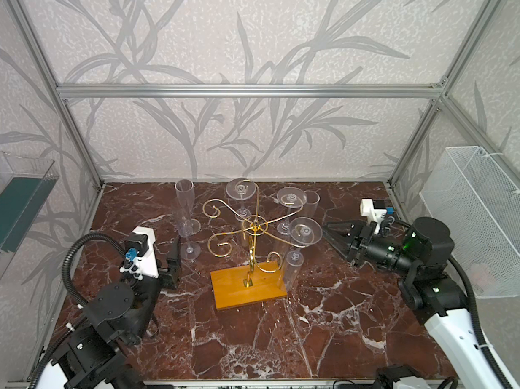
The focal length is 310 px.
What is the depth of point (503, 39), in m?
0.781
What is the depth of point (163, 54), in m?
0.905
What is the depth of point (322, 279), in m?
0.972
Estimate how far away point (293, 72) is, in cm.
94.7
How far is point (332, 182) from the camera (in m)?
1.248
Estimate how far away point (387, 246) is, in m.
0.599
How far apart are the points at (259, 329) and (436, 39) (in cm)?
95.5
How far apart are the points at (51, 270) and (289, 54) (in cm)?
98.2
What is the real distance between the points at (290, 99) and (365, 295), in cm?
66.1
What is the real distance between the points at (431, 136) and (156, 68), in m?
0.932
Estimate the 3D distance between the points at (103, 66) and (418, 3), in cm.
88.6
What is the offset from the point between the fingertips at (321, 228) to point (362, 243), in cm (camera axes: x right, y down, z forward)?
5.2, 2.3, -8.8
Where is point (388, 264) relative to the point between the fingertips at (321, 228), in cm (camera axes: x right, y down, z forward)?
10.7, 6.4, -7.9
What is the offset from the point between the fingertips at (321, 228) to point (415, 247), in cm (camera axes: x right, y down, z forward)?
12.8, 2.4, -13.2
